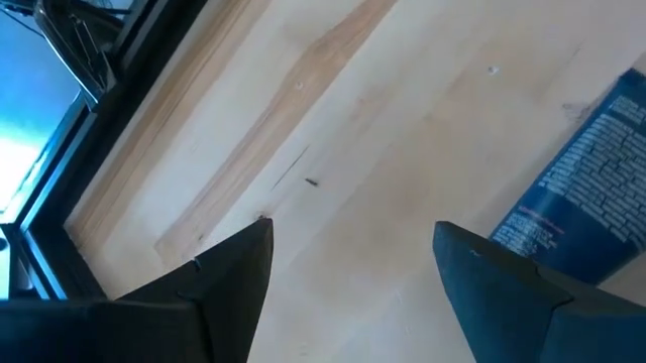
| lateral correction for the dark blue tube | right |
